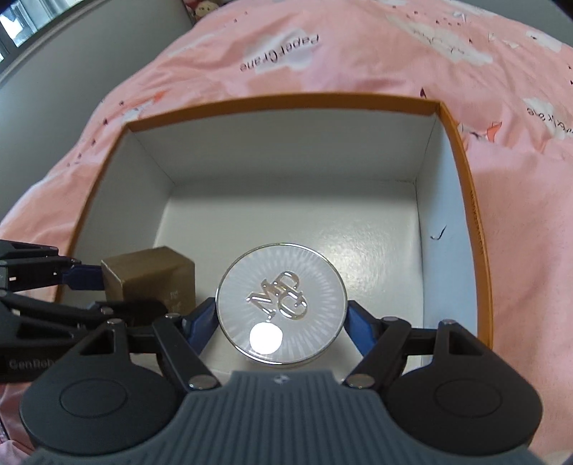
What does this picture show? A black gripper holds a round, silvery-white object over an open white box with a brown rim, with a small brown cube nearby and pink patterned fabric underneath.
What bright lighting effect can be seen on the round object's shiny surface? A bright glare spot
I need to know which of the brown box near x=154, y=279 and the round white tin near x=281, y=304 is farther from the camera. brown box
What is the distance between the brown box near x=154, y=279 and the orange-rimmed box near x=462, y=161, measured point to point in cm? 21.2
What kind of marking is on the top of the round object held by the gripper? A shiny metallic monogram-like emblem
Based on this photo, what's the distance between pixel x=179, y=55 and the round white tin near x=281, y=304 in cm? 60.6
